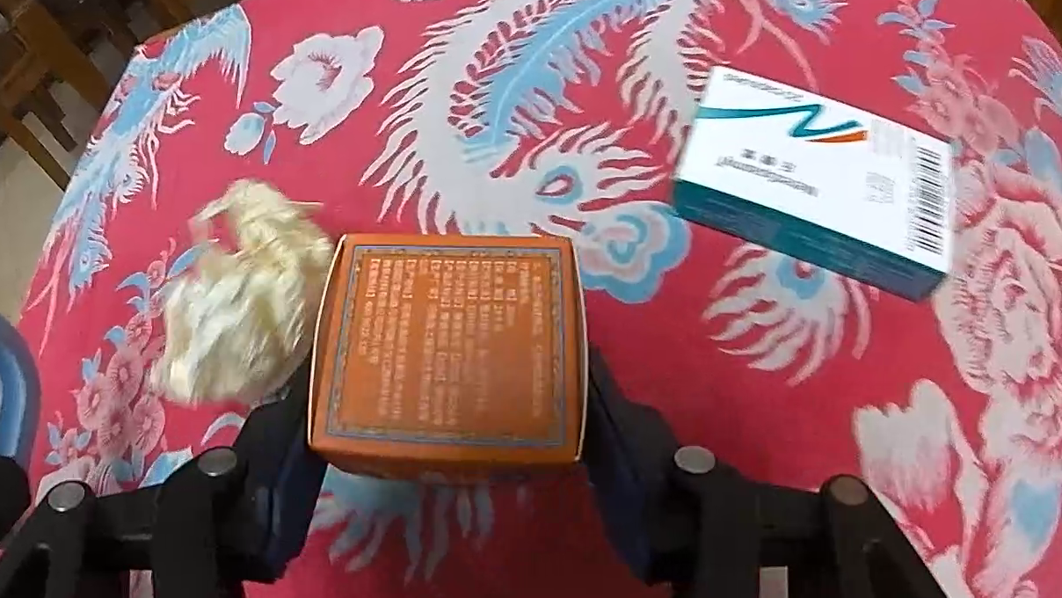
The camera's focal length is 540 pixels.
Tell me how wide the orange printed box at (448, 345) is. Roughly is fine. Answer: Looks like 0.05 meters.
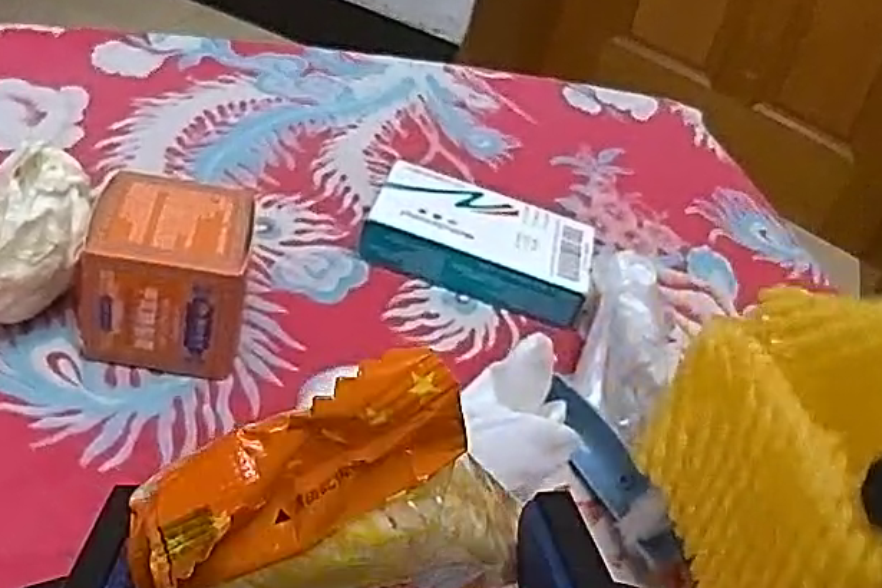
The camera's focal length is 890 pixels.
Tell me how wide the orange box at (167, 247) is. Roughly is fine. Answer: Looks like 0.05 meters.
